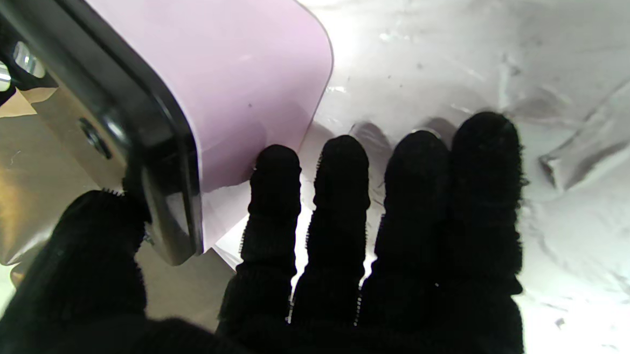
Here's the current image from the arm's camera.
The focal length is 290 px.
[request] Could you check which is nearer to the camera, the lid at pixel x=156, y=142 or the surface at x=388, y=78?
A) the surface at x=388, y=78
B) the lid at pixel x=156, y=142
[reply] B
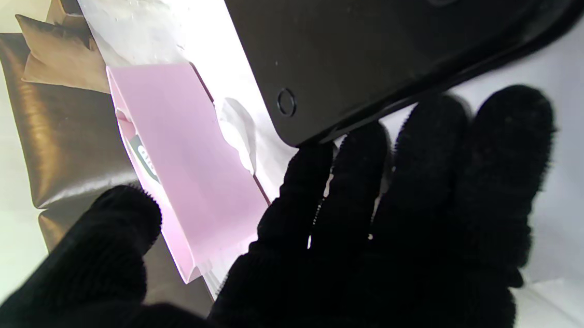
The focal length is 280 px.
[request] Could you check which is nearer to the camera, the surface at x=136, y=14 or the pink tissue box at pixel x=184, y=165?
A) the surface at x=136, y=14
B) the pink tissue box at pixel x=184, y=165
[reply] B
